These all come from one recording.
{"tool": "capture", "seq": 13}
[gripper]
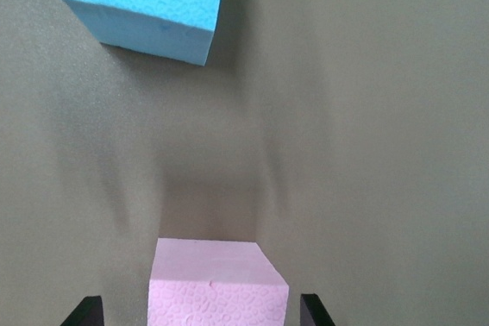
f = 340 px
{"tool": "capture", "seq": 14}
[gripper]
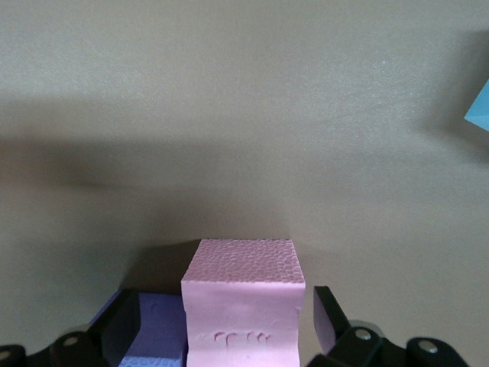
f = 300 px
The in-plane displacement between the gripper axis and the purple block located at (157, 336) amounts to 39 mm to the left and 25 mm down.
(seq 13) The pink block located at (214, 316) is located 25 mm from the end effector's fingertips.
